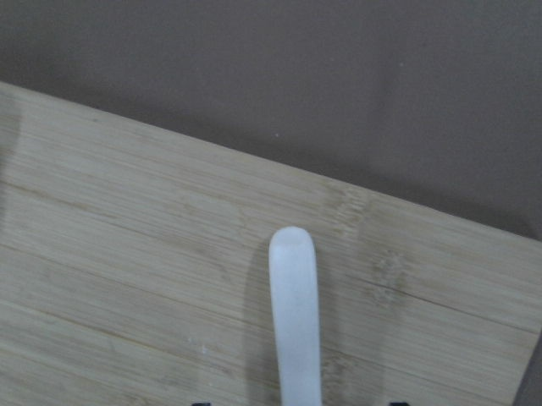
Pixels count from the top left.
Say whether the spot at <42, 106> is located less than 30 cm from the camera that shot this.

yes

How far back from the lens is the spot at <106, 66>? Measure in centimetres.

Maybe 16.6 cm.

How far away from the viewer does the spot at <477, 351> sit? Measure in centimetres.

Around 15.1 cm.

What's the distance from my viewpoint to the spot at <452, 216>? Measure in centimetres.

Looks like 14.8 cm.

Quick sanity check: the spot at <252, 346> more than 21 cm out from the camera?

no

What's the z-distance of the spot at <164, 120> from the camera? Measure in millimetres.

Depth: 166 mm.

